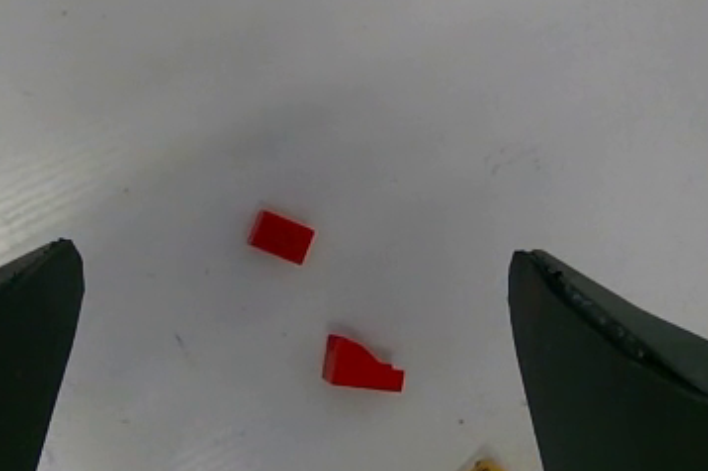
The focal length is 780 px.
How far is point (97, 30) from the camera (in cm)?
31.9
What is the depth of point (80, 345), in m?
0.31
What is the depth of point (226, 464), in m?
0.32
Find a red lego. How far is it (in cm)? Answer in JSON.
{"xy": [351, 367], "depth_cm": 32.7}
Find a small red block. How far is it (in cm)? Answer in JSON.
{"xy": [275, 234], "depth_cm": 32.6}
